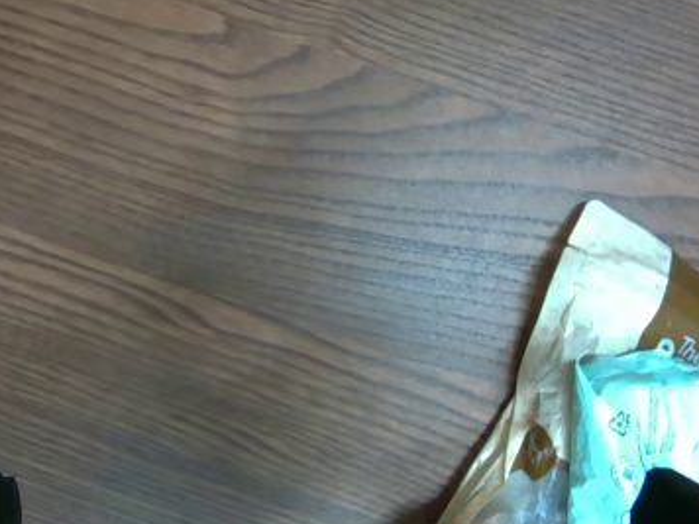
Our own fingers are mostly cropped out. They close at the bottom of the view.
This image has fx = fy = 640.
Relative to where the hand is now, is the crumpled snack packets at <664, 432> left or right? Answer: Right.
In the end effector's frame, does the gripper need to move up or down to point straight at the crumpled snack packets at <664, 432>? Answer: Down.
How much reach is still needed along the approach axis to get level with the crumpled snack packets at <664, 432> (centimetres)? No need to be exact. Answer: Approximately 12 cm.
